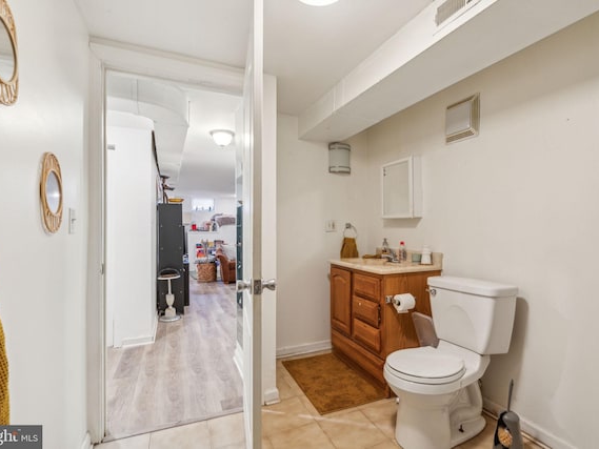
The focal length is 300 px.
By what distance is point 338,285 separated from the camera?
272 centimetres

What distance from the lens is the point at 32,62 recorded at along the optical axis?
1027mm

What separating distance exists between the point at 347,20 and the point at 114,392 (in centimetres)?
294

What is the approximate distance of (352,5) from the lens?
1.52 meters

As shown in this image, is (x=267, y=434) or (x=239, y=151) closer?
(x=267, y=434)

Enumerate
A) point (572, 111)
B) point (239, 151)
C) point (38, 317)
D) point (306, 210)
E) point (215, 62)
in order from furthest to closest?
point (306, 210)
point (239, 151)
point (215, 62)
point (572, 111)
point (38, 317)

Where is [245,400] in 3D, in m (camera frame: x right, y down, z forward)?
(-0.30, 1.00, 1.71)

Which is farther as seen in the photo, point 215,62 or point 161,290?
point 161,290

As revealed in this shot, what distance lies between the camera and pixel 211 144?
169 inches

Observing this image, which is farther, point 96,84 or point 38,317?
point 96,84

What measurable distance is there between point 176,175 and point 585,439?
252 inches

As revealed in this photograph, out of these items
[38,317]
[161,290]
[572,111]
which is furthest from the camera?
[161,290]

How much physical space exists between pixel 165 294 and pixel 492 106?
4264 millimetres

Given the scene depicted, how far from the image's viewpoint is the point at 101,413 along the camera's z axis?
5.71 ft

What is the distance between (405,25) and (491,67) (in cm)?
72

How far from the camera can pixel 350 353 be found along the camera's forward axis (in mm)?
2514

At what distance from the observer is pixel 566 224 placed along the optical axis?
5.00 feet

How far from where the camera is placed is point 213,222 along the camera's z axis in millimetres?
9821

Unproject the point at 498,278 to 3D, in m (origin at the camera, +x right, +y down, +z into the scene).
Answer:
(1.25, 0.34, 1.85)

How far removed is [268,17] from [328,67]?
598 millimetres

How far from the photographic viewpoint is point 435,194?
2.34 meters

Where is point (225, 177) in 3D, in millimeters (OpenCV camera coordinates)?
(-1670, -1080, 6883)

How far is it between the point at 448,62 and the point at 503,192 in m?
0.86
